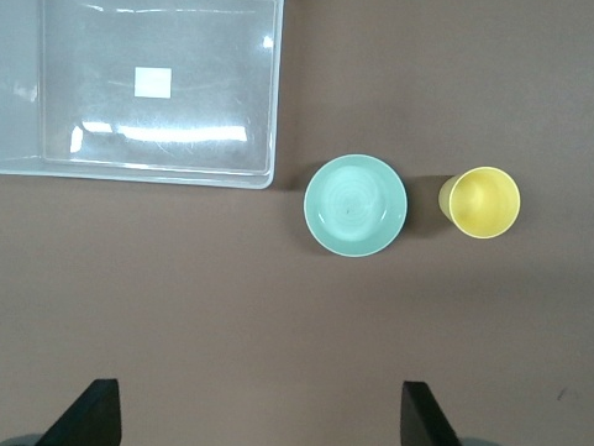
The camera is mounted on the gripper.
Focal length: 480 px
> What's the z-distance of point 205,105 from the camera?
approximately 59.3 centimetres
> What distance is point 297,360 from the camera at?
approximately 63.0 centimetres
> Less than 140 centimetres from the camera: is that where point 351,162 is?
yes
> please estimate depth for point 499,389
approximately 62.7 centimetres
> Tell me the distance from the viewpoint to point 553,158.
approximately 59.0 centimetres
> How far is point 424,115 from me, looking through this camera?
approximately 58.9 centimetres
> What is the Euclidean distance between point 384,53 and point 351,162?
approximately 13.7 centimetres
